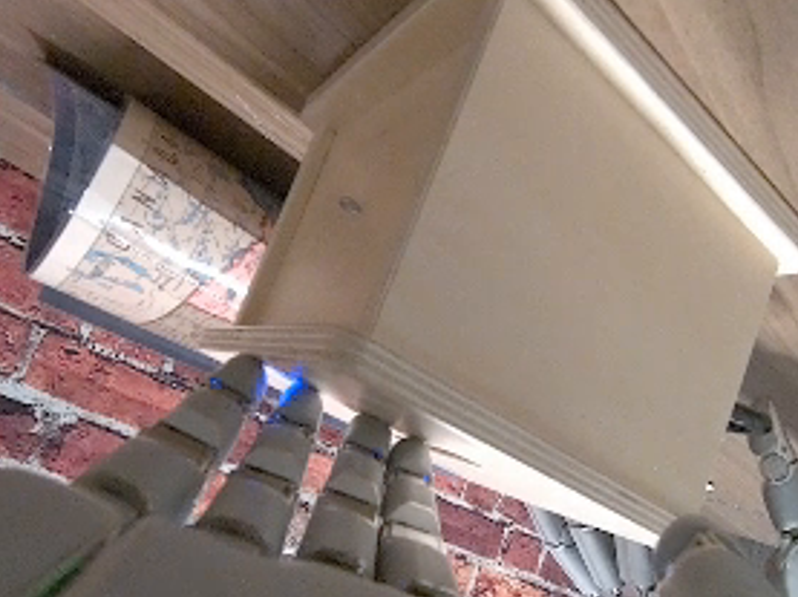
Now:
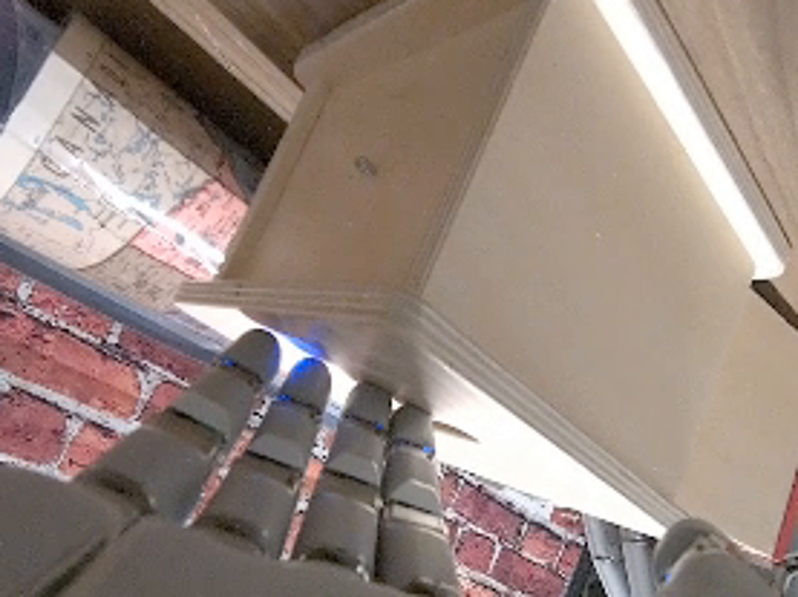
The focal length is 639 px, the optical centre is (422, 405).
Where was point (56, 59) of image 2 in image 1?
[116, 149]
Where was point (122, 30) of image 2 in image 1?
[173, 111]
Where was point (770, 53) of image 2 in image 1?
[763, 126]
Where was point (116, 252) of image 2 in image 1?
[174, 309]
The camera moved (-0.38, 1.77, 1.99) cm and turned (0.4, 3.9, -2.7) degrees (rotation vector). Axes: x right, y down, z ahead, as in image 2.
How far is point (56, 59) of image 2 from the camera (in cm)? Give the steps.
In image 1: (116, 149)
Lens distortion: small, but non-square pixels can throw off triangulation
Estimated depth ~ 25.8 cm
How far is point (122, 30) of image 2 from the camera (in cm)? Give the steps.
In image 1: (173, 111)
Lens distortion: small, but non-square pixels can throw off triangulation
Estimated depth ~ 31.1 cm
